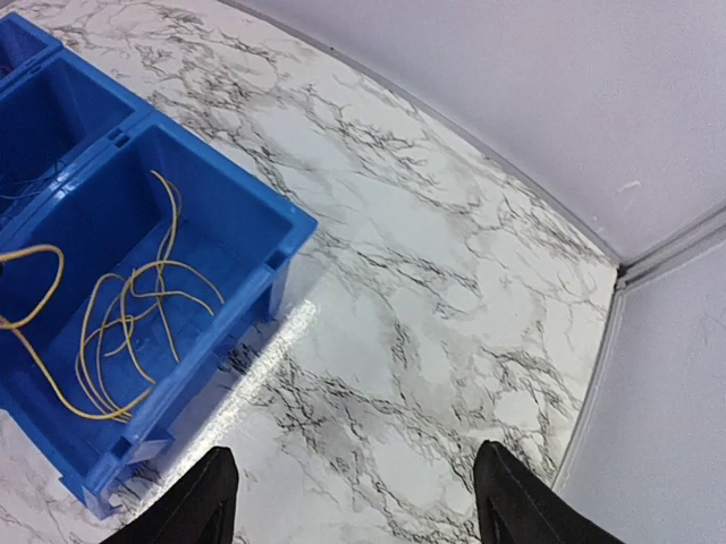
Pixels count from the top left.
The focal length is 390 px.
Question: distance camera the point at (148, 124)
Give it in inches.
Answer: I'd say 9.4in.

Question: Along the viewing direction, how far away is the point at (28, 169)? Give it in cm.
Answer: 29.2cm, roughly.

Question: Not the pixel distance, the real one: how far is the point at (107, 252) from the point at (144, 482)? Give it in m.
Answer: Roughly 0.187m in a straight line.

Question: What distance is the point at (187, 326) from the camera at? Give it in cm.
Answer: The point at (187, 326) sits about 29.6cm away.

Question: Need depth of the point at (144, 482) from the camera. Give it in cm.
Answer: Looks like 24.1cm.

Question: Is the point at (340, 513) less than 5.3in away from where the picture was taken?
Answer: nope

